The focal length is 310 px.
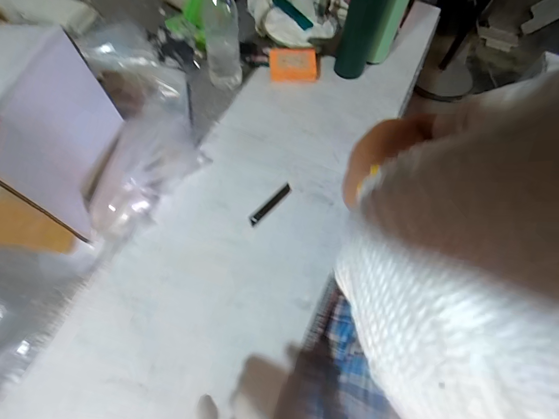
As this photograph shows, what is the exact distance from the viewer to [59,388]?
385 mm

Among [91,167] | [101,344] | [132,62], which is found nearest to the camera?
[101,344]

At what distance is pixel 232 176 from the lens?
1.775 ft

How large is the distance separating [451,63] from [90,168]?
7.566ft

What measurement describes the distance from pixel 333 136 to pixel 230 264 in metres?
0.313

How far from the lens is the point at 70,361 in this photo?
1.313 feet

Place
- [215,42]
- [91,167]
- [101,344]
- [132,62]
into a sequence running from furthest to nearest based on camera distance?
[132,62], [215,42], [91,167], [101,344]

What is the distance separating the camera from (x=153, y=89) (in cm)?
62.3

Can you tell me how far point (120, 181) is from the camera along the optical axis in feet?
1.608

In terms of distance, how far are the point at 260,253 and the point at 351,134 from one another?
29.8 cm

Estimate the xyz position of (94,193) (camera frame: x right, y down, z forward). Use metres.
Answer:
(-0.285, -0.025, 0.477)

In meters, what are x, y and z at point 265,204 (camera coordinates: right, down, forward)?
(-0.023, -0.008, 0.521)

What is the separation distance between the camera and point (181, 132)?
56.9 cm

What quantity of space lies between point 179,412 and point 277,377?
5.00 inches

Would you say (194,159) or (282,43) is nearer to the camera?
(194,159)

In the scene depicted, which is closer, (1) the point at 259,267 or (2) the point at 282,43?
(1) the point at 259,267

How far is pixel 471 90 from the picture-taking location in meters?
2.241

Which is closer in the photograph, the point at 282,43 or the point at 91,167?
the point at 91,167

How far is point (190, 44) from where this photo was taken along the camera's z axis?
0.653m

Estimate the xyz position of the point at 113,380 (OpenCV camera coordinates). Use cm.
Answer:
(-21.1, 21.7, 39.1)

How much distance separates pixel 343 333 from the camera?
498 millimetres

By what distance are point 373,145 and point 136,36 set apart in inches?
24.12

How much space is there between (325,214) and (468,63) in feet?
7.611
